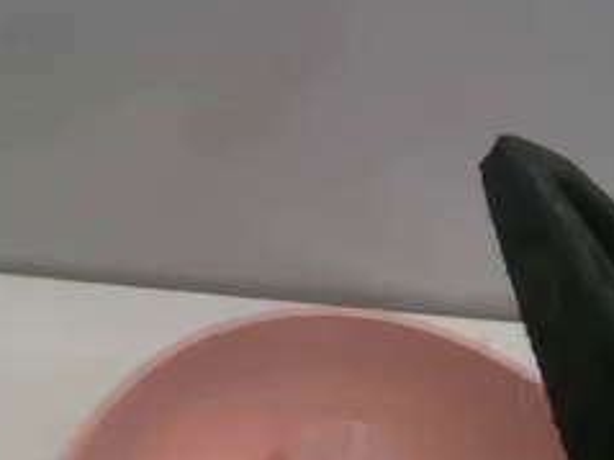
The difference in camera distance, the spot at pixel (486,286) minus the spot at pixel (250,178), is 4.8 cm.
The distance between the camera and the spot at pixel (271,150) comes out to 27.9 cm.
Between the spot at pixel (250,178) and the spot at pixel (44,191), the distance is 7.3 cm.
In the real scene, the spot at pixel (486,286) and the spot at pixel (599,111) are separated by 8.5 cm, point to point.
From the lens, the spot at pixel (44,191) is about 28.7 cm away.
